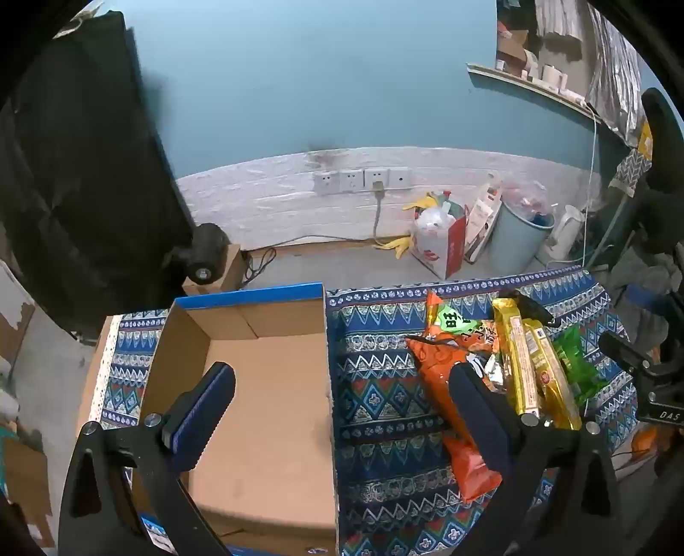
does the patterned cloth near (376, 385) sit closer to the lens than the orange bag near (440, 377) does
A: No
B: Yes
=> A
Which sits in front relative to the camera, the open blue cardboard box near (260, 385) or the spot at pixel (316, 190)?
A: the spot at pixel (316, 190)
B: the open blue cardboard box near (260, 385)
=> B
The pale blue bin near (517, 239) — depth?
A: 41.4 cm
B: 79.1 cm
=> B
